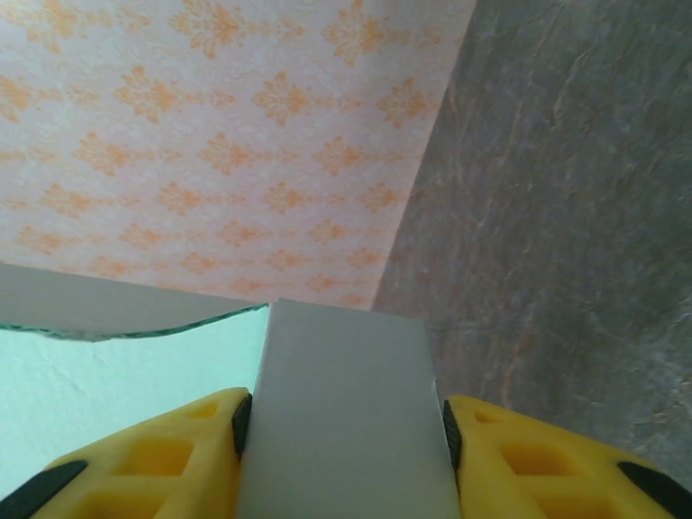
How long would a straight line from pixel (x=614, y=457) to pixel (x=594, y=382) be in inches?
8.1 inches.
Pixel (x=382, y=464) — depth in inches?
3.0 inches.
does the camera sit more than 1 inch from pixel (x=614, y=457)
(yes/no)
Yes.
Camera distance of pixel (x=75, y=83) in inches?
14.5 inches.
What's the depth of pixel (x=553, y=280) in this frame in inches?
10.7 inches.
